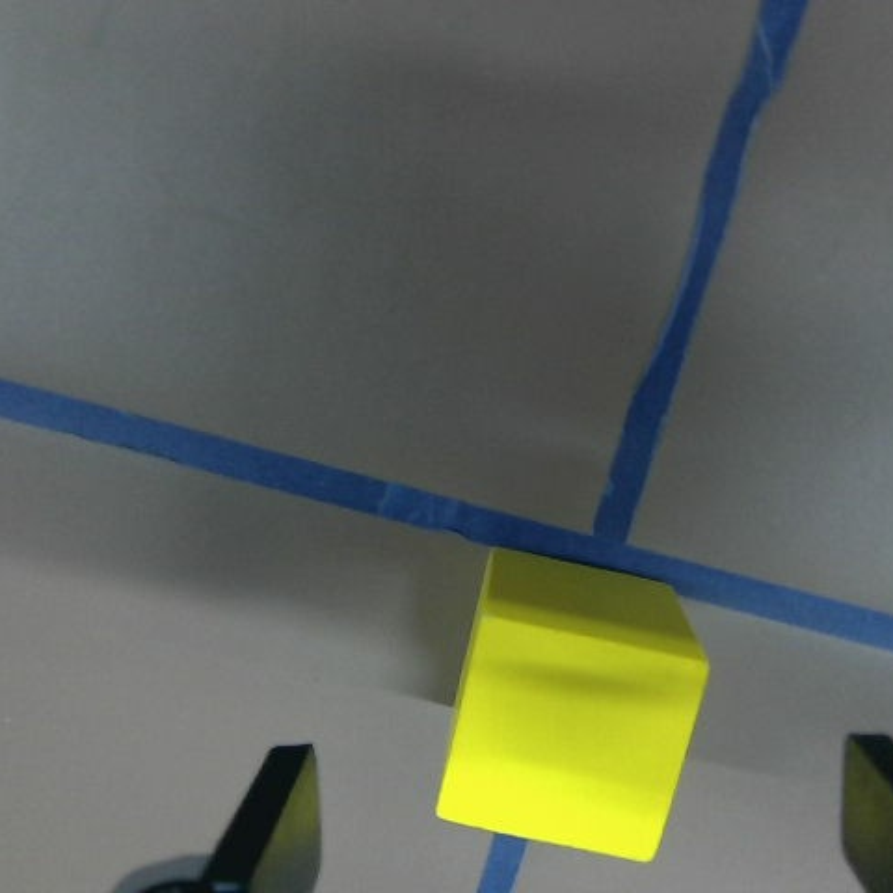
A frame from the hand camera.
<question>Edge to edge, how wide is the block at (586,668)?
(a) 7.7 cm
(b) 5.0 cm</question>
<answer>b</answer>
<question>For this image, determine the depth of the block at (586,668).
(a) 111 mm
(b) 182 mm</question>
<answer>b</answer>
